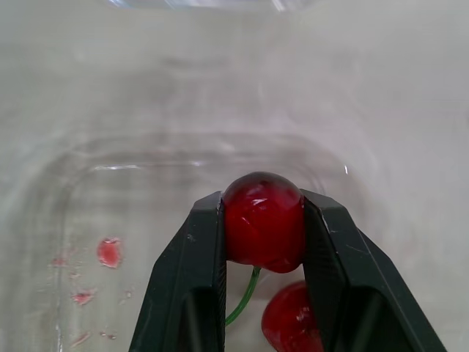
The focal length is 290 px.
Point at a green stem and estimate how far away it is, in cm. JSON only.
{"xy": [248, 291], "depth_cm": 10.2}
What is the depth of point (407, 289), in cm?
6.1
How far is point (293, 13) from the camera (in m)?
0.133
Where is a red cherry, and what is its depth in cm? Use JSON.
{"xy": [264, 223], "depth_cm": 7.9}
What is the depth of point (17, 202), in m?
0.105
